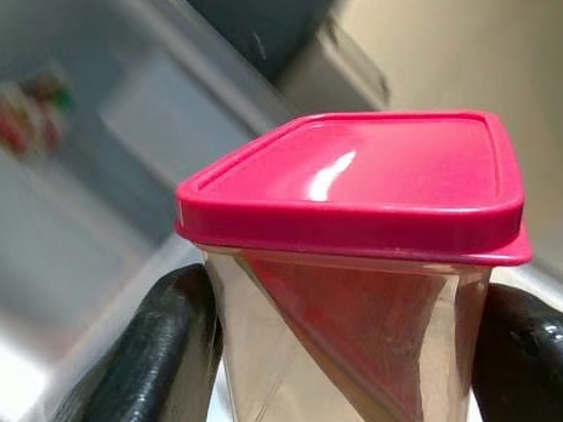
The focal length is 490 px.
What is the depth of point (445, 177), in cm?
8.7
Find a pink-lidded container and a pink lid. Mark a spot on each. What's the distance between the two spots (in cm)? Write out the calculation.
Pink-lidded container: pixel (351, 231), depth: about 7.4 cm
Pink lid: pixel (408, 186), depth: about 8.4 cm
Offset in the image plane: about 1.3 cm
Depth offset = 8.4 - 7.4 = 1.0 cm
Total distance = sqrt(offset in the image plane^2 + depth offset^2) = sqrt(1.3^2 + 1.0^2) = 1.6 cm
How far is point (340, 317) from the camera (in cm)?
8.9
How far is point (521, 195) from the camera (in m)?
0.074
